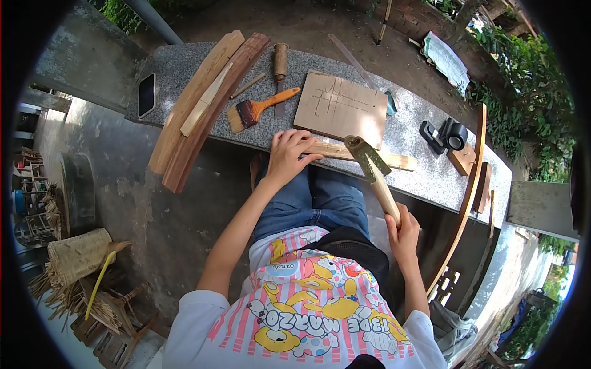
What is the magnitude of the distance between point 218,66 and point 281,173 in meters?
0.349

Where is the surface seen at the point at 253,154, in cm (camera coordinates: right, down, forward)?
(-24.5, -18.0, 99.6)

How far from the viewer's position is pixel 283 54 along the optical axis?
39.0cm

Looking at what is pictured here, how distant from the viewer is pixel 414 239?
1.023 feet

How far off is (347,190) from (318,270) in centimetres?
28.5

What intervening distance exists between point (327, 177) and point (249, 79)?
13.90 inches

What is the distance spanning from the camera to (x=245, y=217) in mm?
384

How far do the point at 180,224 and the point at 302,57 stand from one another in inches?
44.89

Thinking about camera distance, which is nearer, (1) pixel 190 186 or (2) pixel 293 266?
(2) pixel 293 266

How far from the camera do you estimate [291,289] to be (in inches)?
9.81

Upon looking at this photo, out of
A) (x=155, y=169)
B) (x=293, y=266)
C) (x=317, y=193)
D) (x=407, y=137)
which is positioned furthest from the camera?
(x=317, y=193)

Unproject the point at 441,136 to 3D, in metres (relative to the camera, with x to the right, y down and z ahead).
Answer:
(0.404, -0.144, 0.404)

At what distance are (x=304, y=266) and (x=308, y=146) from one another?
0.245 metres

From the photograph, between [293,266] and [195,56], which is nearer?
[293,266]

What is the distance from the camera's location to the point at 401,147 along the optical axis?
44.0 centimetres

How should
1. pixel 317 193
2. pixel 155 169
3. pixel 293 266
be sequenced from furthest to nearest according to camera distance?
pixel 317 193, pixel 155 169, pixel 293 266

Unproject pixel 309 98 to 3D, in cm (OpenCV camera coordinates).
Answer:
(2.6, -20.9, 40.8)

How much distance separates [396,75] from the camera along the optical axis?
1.430m

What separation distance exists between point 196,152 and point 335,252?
396 mm

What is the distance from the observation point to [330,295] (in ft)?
0.818

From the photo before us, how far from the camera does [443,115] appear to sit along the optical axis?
0.440 meters

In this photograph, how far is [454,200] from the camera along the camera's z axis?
1.472ft

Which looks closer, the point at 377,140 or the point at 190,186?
the point at 377,140
